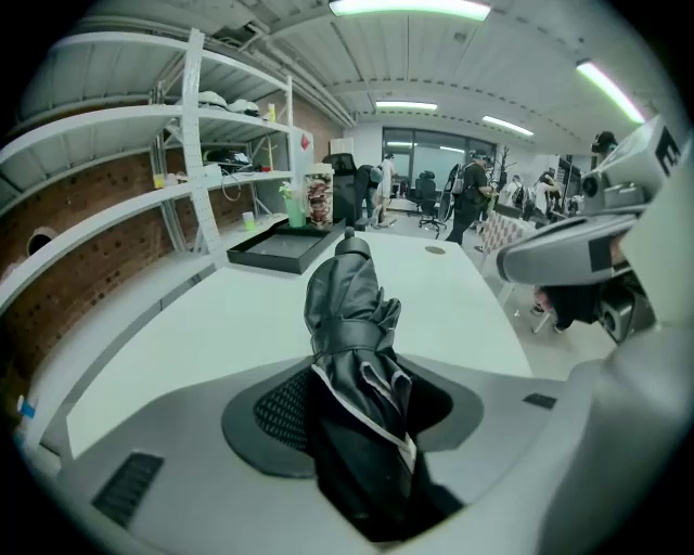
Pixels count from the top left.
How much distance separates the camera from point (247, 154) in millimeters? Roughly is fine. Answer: 1374 millimeters
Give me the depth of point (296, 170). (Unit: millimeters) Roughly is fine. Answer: 1494 millimeters
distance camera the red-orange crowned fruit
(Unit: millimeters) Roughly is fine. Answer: no red-orange crowned fruit in this image
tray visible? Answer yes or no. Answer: yes
